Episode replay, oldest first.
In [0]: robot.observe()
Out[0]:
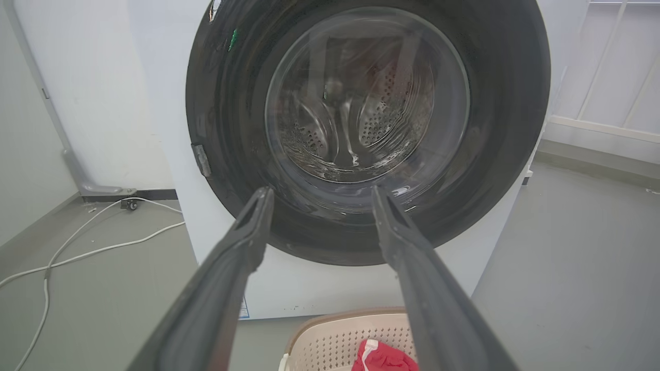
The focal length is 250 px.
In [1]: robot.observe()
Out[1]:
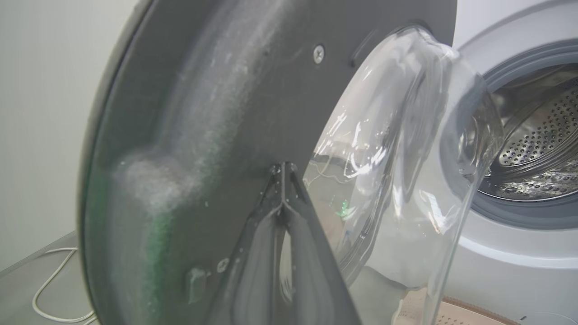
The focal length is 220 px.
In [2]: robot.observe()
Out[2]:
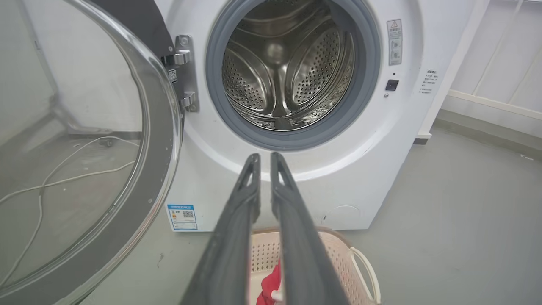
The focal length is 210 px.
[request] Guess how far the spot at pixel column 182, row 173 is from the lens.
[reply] Estimated at 19.3 inches.
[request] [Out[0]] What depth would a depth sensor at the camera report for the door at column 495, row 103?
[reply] About 13.7 inches from the camera.
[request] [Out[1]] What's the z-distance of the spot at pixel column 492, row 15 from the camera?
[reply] Roughly 12.4 inches from the viewpoint.
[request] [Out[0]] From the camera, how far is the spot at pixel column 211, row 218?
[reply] About 17.0 inches.
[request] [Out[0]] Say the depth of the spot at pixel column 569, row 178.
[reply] It's about 48.7 inches away.
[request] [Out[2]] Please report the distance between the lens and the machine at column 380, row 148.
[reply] Estimated at 19.1 inches.
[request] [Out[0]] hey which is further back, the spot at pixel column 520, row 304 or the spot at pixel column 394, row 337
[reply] The spot at pixel column 520, row 304 is further away.
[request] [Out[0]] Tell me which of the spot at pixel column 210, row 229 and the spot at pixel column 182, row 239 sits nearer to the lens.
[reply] The spot at pixel column 210, row 229 is closest.
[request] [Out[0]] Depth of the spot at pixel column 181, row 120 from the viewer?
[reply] Roughly 13.8 inches.
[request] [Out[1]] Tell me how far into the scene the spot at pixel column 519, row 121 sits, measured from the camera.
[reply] Its depth is about 14.9 inches.
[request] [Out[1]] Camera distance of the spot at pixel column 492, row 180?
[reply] About 17.5 inches.
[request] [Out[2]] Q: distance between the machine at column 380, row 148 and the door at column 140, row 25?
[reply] I get 20.1 inches.
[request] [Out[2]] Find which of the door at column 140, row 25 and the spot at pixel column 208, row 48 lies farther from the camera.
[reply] The farther one is the spot at pixel column 208, row 48.
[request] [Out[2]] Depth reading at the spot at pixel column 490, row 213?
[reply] Approximately 30.7 inches.
